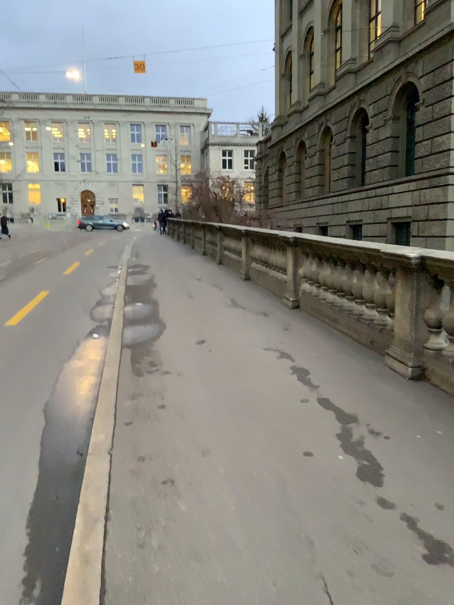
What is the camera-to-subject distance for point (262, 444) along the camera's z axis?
325 cm

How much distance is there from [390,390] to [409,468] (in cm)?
121

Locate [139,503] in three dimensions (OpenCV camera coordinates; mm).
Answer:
(-451, 1082, 2629)

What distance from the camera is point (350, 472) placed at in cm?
284

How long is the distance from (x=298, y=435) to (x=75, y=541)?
5.13 ft

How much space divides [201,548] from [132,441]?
3.89ft

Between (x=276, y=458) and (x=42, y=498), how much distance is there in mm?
1366

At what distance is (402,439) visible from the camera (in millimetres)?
3195

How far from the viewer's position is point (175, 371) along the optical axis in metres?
4.72

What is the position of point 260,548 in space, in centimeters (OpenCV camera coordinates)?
(15, 114, 227)

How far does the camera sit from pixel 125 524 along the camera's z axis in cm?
246

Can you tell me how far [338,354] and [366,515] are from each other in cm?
261

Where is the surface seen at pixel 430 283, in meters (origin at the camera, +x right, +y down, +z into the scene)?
(1.64, -0.10, 4.05)

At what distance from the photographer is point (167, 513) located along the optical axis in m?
2.54

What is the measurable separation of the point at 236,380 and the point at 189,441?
118 cm

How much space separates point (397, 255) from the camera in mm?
4418

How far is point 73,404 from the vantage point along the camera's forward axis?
4.22 meters

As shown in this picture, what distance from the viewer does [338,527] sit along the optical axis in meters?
2.39
